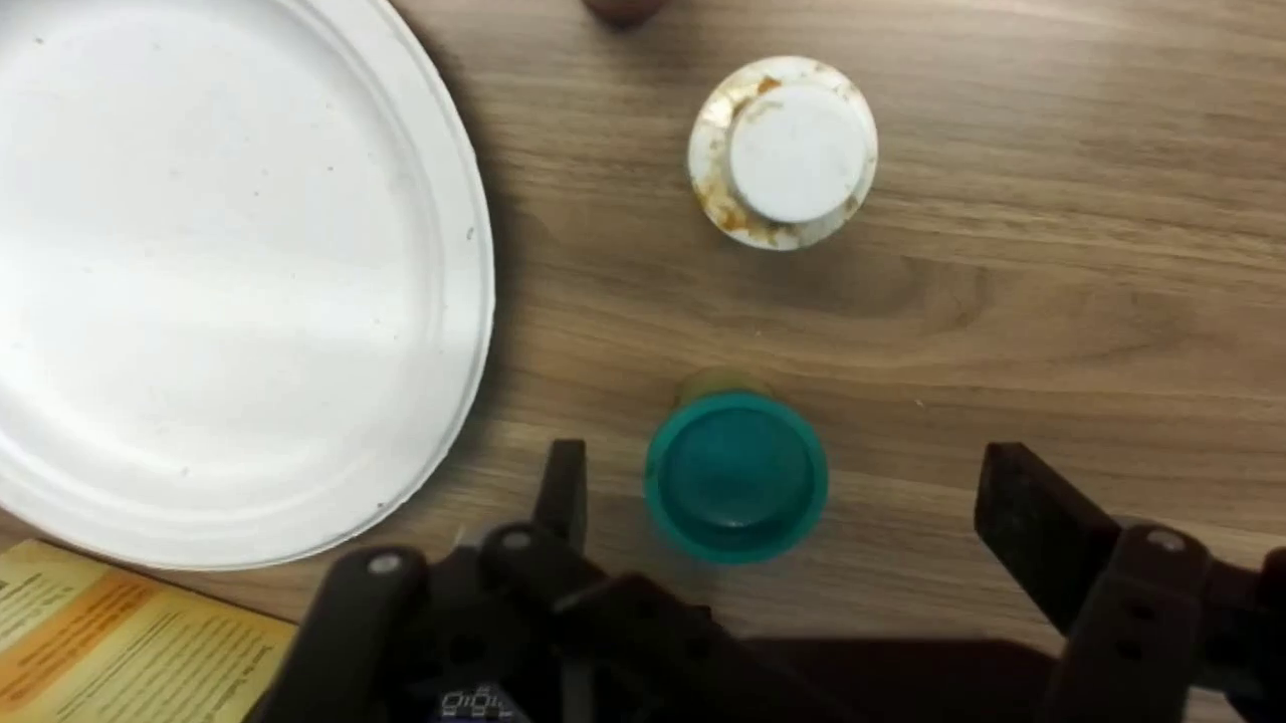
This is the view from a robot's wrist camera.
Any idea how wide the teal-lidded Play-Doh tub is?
0.050 meters
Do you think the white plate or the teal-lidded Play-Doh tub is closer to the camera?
The teal-lidded Play-Doh tub
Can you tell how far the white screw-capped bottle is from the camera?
0.141 meters
